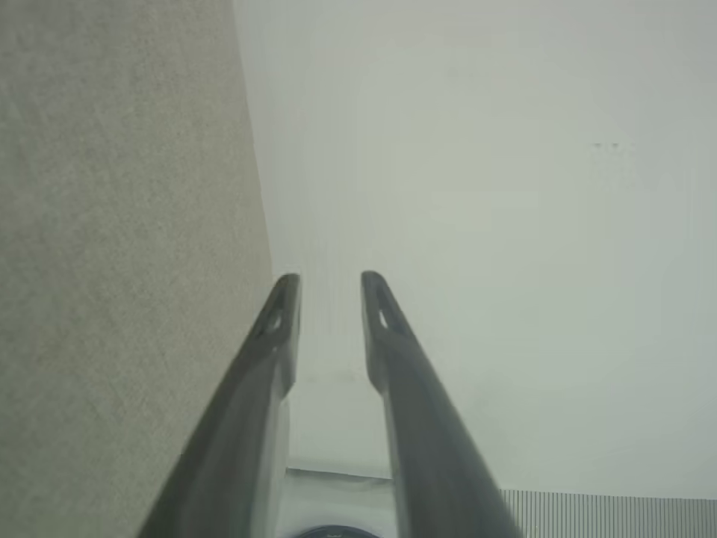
[INFO] point x=175, y=148 camera distance: 20 centimetres
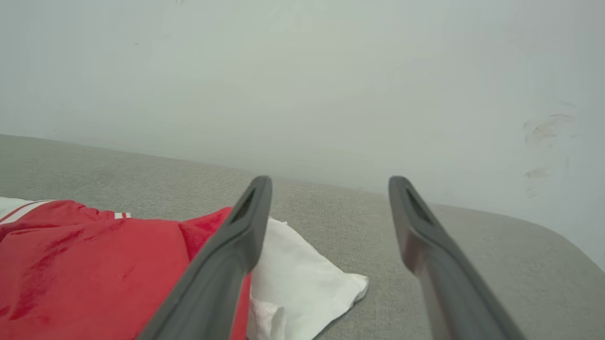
[INFO] point x=70, y=261 camera distance: 23 centimetres
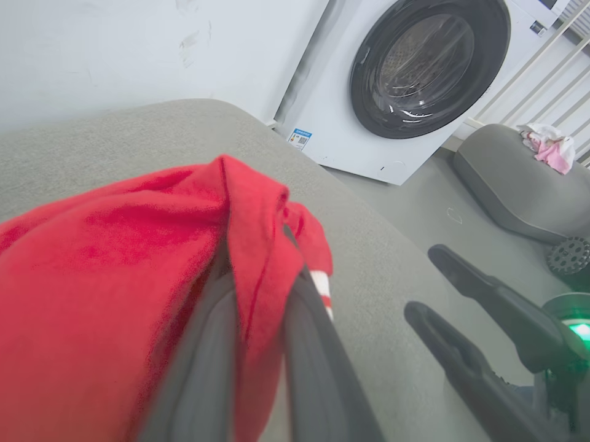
[INFO] point x=530, y=197 camera distance: 166 centimetres
